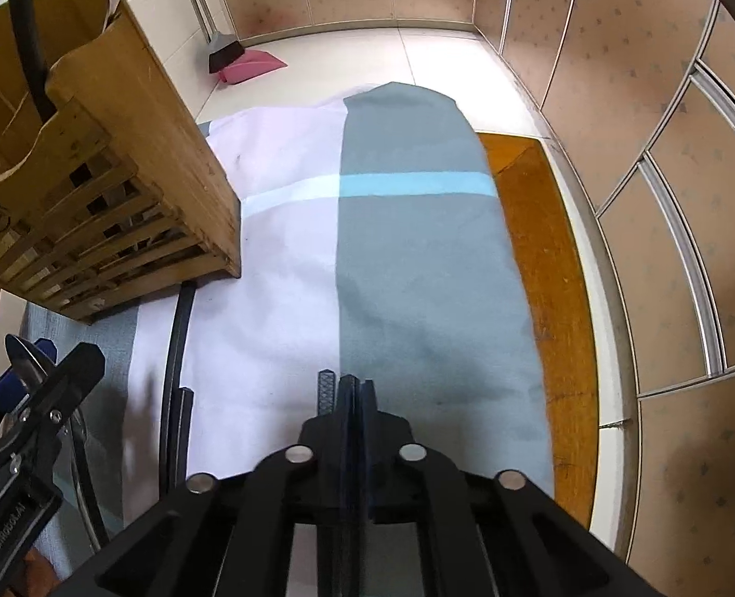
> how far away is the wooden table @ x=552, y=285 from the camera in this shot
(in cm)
15.1 centimeters.
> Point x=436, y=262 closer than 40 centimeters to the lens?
Yes.
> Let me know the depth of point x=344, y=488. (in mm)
69 millimeters.
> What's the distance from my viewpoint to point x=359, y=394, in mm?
111 millimeters.
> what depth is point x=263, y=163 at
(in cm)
19.4 centimeters.
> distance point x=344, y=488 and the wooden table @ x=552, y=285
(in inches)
5.7 inches.
